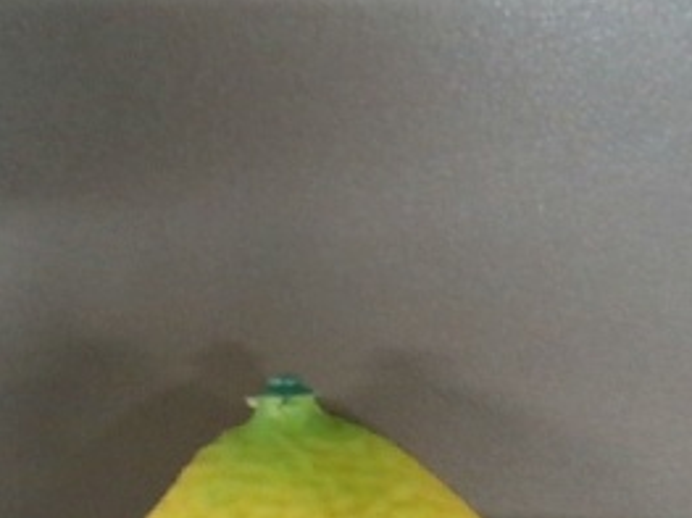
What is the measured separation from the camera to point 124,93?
14.9 centimetres

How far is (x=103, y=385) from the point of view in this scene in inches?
6.21

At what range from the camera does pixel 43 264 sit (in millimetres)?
154

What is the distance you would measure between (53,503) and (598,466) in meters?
0.087

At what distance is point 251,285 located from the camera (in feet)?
0.508

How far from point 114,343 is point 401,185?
0.050m

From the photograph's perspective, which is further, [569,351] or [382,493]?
[569,351]

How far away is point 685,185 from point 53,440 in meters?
0.105

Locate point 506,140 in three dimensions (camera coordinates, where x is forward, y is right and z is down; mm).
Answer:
(151, 24, -17)

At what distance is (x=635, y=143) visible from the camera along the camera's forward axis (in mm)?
151

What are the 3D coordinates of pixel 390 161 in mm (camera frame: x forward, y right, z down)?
(151, 7, -14)

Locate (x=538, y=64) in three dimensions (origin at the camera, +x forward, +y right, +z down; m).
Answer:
(0.149, 0.028, -0.028)

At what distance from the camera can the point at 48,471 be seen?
0.527 feet

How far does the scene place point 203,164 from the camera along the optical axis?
0.151 metres

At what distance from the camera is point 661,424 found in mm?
161

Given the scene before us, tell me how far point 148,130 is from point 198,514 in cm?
5.7

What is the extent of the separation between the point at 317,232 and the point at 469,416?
3.8cm

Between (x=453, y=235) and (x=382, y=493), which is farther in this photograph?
(x=453, y=235)

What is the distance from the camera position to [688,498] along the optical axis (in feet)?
0.536

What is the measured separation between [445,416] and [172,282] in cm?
4.7
